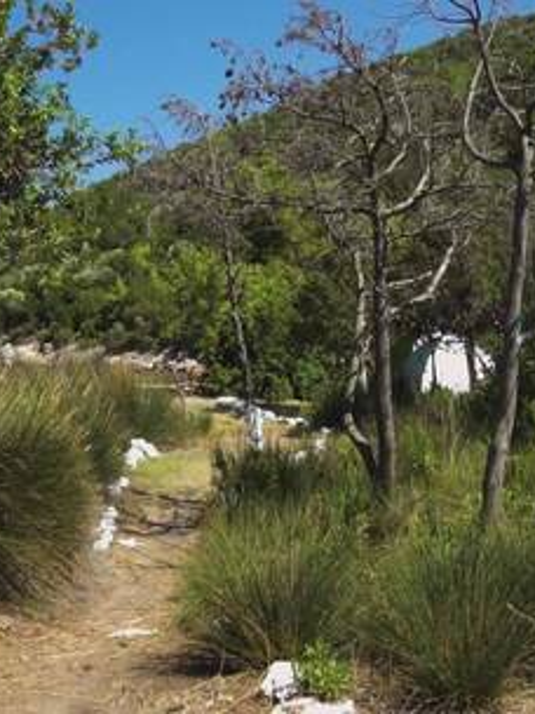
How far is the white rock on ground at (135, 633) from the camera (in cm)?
712.3
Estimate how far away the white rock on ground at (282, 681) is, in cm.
551.2
